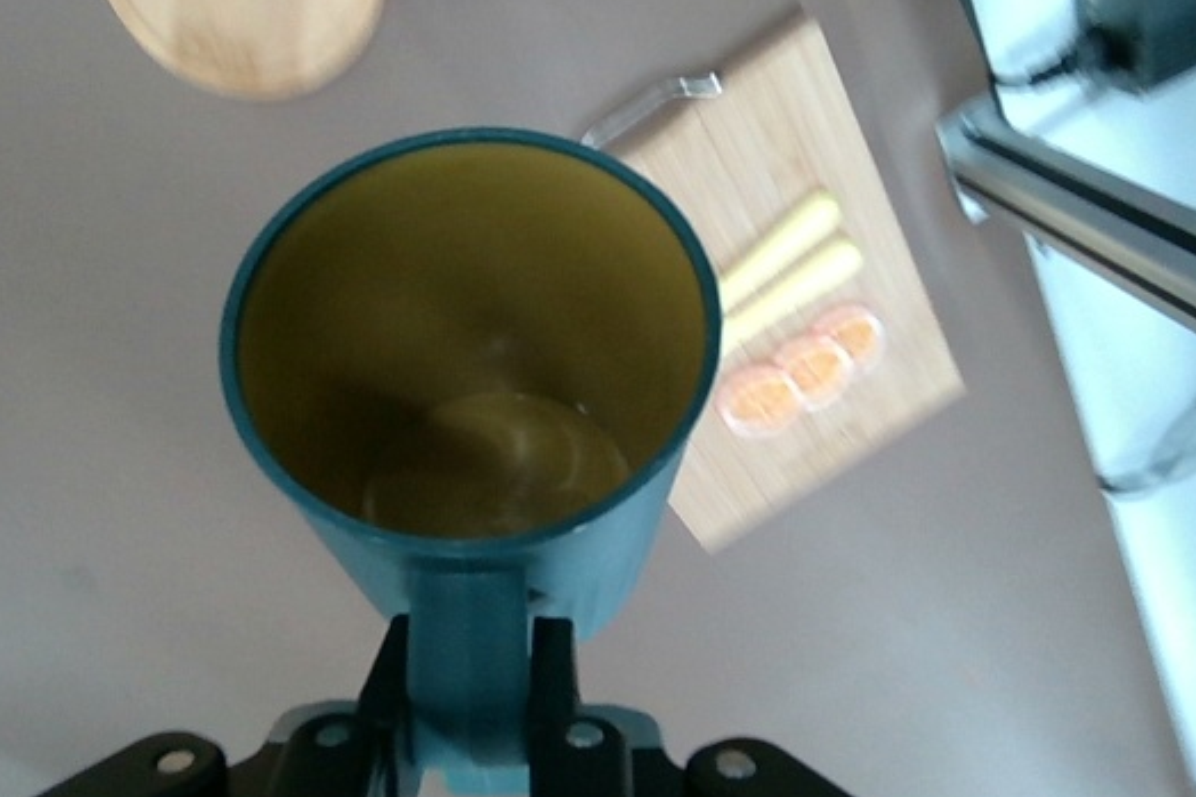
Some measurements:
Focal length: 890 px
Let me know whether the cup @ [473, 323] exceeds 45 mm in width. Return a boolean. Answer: true
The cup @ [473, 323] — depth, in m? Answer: 0.200 m
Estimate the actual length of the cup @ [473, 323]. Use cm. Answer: 9.9 cm
